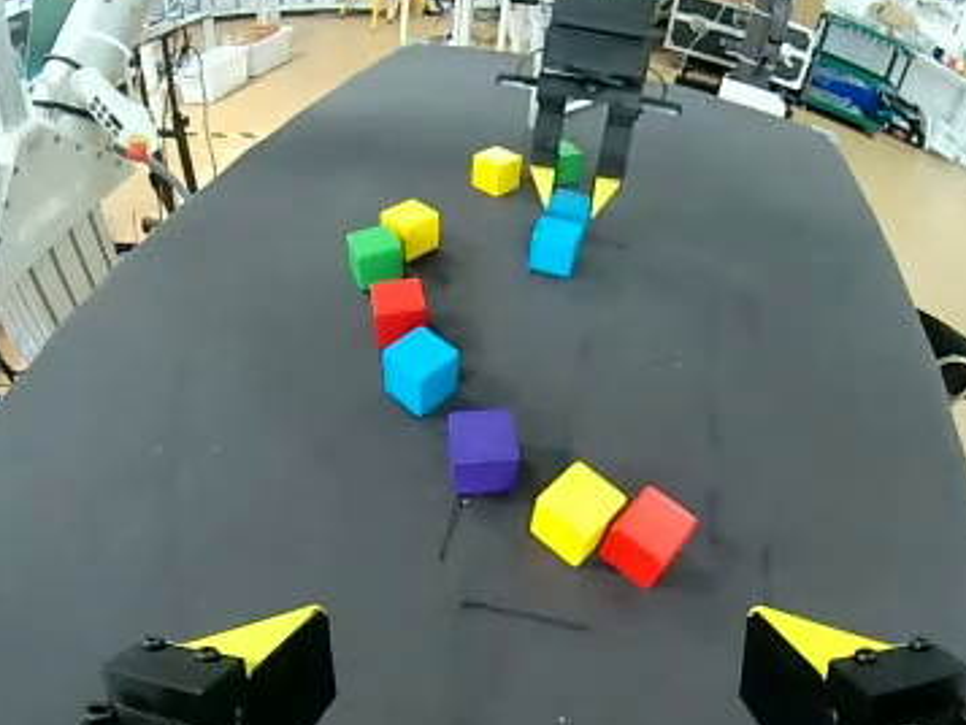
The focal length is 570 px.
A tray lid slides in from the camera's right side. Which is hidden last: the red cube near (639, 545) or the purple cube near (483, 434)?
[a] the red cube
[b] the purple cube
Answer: b
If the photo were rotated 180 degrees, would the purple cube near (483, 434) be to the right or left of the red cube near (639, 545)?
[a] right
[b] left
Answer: a
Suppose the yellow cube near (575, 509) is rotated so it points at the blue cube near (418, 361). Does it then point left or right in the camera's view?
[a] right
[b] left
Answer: b
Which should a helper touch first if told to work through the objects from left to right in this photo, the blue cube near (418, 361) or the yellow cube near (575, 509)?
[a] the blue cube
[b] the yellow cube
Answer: a
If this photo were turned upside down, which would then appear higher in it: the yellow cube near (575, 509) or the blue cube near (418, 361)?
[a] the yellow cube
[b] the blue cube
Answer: a
